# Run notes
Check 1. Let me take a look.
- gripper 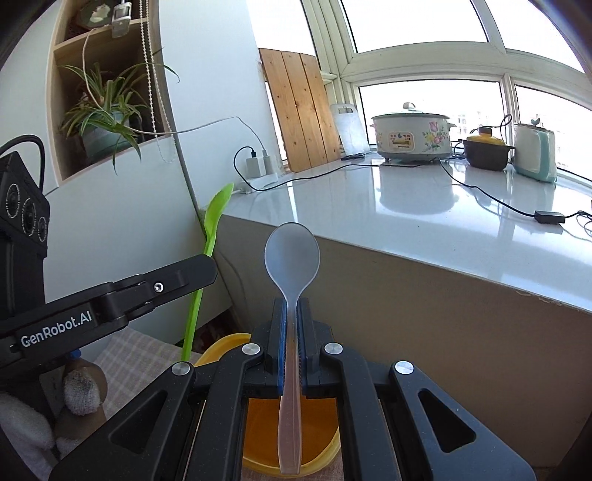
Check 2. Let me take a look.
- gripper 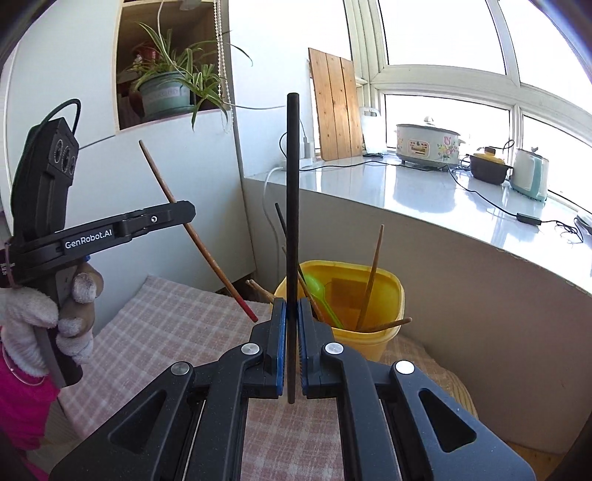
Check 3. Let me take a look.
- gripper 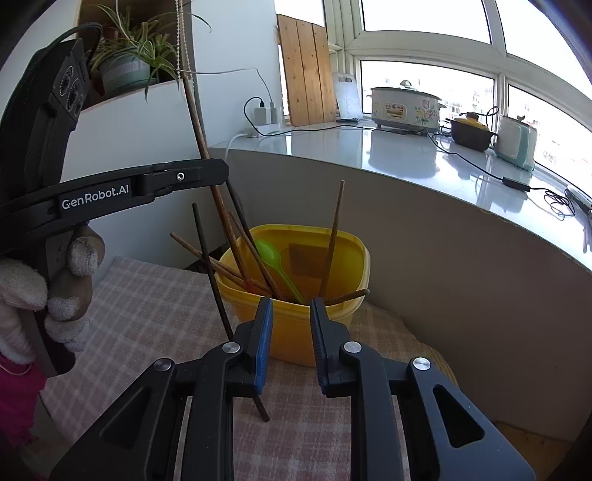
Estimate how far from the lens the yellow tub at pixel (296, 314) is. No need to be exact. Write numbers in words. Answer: seven inches
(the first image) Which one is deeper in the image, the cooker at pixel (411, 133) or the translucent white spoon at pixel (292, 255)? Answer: the cooker
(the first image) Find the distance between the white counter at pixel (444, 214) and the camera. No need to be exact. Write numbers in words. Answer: ten inches
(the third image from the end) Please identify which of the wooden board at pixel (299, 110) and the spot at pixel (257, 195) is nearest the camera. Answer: the spot at pixel (257, 195)
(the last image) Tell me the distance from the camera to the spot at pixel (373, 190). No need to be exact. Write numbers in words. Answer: eleven inches
